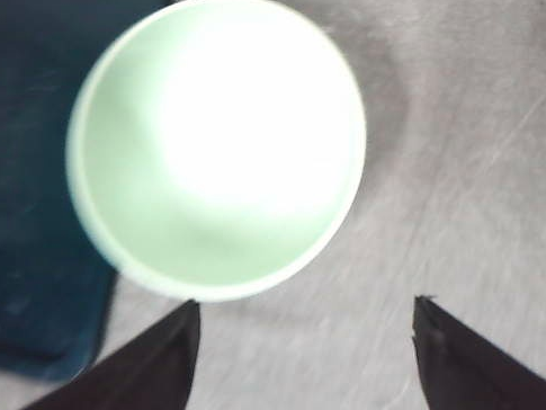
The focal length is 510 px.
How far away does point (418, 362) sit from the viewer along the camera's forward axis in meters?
0.12

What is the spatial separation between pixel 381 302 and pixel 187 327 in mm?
175

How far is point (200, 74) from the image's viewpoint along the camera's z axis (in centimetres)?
28.4

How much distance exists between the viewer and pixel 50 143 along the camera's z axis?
0.30 m

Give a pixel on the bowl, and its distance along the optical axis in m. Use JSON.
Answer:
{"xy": [217, 146], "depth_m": 0.291}

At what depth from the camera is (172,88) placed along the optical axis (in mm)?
279

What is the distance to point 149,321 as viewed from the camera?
29.3 cm

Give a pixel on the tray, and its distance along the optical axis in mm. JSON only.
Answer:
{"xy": [14, 149], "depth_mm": 309}

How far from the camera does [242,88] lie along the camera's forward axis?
29.0 cm

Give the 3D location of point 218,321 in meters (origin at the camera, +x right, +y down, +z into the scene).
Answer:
(-0.030, 0.064, 0.285)

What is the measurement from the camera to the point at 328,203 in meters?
0.24

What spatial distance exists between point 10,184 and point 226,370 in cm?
16.5

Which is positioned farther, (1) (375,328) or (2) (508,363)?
(1) (375,328)

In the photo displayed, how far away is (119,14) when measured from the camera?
30.1 cm

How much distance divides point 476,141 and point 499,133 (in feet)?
0.04

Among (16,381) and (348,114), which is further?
(16,381)

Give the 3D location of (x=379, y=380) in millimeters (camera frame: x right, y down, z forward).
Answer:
(56, 91, 266)

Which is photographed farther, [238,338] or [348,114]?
[238,338]

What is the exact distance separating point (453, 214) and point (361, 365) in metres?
0.09
